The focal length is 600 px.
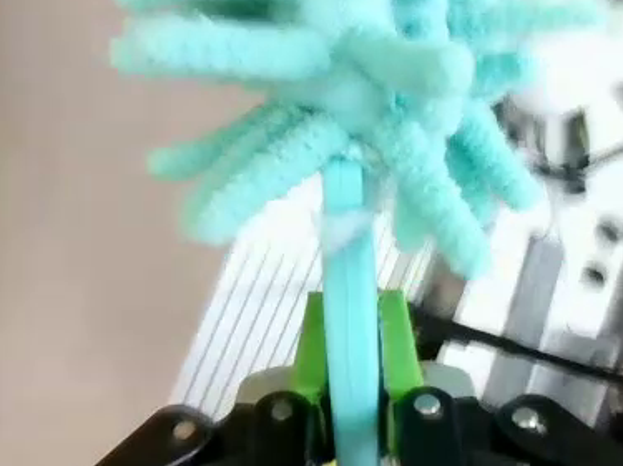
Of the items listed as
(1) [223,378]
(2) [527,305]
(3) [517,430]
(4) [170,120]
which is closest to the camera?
(3) [517,430]

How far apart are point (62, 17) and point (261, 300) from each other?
1.751 ft

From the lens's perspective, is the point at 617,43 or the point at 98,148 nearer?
the point at 98,148

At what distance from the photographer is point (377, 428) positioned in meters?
0.115

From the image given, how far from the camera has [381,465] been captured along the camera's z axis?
0.119m

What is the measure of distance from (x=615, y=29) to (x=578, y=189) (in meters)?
0.582

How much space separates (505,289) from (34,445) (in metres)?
0.884

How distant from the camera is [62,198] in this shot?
59.9 cm

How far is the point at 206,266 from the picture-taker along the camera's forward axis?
2.348ft

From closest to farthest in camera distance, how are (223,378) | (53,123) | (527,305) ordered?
1. (53,123)
2. (223,378)
3. (527,305)

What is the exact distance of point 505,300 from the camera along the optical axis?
1.147 meters

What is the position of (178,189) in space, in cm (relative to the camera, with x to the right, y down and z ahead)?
(-15.2, -4.8, 67.5)

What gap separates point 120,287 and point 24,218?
13.6 centimetres

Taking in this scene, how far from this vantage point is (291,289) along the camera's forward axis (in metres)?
0.972

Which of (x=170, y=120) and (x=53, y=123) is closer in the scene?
(x=53, y=123)

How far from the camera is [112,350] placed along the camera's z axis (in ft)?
2.164

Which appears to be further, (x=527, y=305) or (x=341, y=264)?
(x=527, y=305)

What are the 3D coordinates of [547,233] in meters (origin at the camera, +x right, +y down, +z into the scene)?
(0.490, 0.005, 1.191)

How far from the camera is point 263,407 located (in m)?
0.110

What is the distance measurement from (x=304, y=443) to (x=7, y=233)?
56.3 centimetres

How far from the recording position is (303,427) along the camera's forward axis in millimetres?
106

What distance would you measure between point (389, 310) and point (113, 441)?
0.646 metres

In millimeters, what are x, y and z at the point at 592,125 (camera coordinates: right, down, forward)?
(629, -236, 1237)
